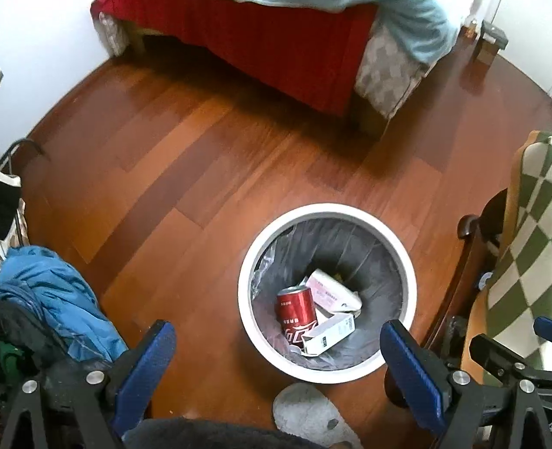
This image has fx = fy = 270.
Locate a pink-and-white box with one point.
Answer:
(x=329, y=292)
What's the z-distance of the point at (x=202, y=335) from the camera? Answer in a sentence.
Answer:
The point at (x=202, y=335) appears at a camera distance of 57.8 cm.
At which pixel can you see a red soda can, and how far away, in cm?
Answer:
(x=296, y=314), 45.7 cm
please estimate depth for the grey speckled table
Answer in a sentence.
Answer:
I don't see a grey speckled table.
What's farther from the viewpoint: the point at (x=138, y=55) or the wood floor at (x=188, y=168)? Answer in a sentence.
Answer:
Of the point at (x=138, y=55) and the wood floor at (x=188, y=168), the more distant from the viewpoint is the point at (x=138, y=55).
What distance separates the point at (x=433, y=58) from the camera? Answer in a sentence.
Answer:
Relative to the camera, the point at (x=433, y=58) sits at a depth of 41.8 cm.
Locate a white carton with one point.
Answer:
(x=331, y=335)
